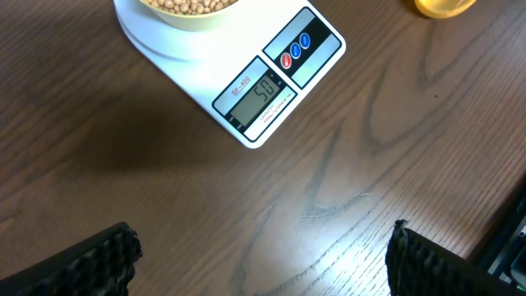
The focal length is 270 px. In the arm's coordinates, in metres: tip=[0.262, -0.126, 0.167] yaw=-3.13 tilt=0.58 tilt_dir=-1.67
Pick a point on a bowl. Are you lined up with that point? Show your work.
Bowl: at (203, 21)
Spot straight below the gripper: (251, 202)
Gap right in the picture ≈ -0.042 m
Gap up in the picture ≈ 0.146 m
Picture right, in the arm's axes = (cos(yaw), sin(yaw)) = (cos(-3.13), sin(-3.13)) = (-1.000, -0.012)
Picture up, in the arm's axes = (-sin(yaw), cos(yaw)) = (0.012, -1.000)
Move = gap right × picture right + gap up × picture up = -0.042 × (-1.000, -0.012) + 0.146 × (0.012, -1.000) = (0.044, -0.145) m
Target = tip + move = (0.262, -0.126) + (0.044, -0.145) = (0.306, -0.271) m
Length of the move = √(0.044² + (-0.145)²) = 0.152 m
Lined up (within 0.02 m)? 0.152 ≥ 0.02, so no
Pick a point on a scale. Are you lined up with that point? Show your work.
Scale: at (247, 66)
Spot straight below the gripper: (251, 202)
Gap right in the picture ≈ -0.006 m
Gap up in the picture ≈ 0.132 m
Picture right, in the arm's axes = (cos(yaw), sin(yaw)) = (cos(-3.13), sin(-3.13)) = (-1.000, -0.012)
Picture up, in the arm's axes = (-sin(yaw), cos(yaw)) = (0.012, -1.000)
Move = gap right × picture right + gap up × picture up = -0.006 × (-1.000, -0.012) + 0.132 × (0.012, -1.000) = (0.008, -0.132) m
Target = tip + move = (0.262, -0.126) + (0.008, -0.132) = (0.270, -0.258) m
Length of the move = √(0.008² + (-0.132)²) = 0.132 m
Lined up (within 0.02 m)? 0.132 ≥ 0.02, so no
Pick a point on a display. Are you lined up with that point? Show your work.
Display: at (260, 95)
Spot straight below the gripper: (251, 202)
Gap right in the picture ≈ 0.006 m
Gap up in the picture ≈ 0.104 m
Picture right, in the arm's axes = (cos(yaw), sin(yaw)) = (cos(-3.13), sin(-3.13)) = (-1.000, -0.012)
Picture up, in the arm's axes = (-sin(yaw), cos(yaw)) = (0.012, -1.000)
Move = gap right × picture right + gap up × picture up = 0.006 × (-1.000, -0.012) + 0.104 × (0.012, -1.000) = (-0.005, -0.104) m
Target = tip + move = (0.262, -0.126) + (-0.005, -0.104) = (0.257, -0.230) m
Length of the move = √((-0.005)² + (-0.104)²) = 0.104 m
Lined up (within 0.02 m)? 0.104 ≥ 0.02, so no
